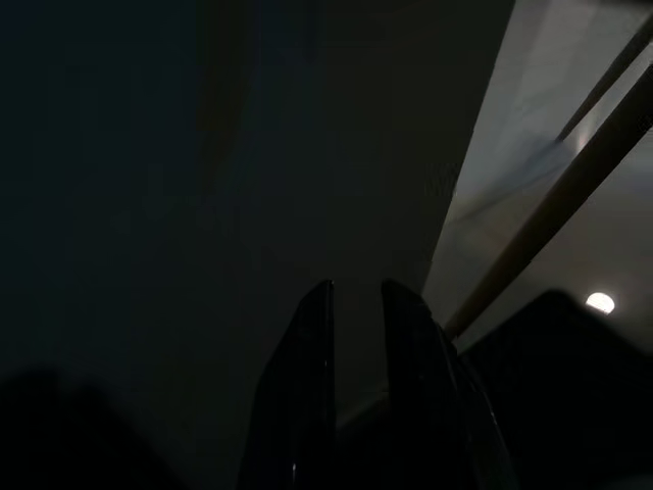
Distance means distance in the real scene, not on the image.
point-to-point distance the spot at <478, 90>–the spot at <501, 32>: 5.2 centimeters
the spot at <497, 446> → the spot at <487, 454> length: 0.3 centimeters
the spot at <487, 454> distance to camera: 6.3 centimeters
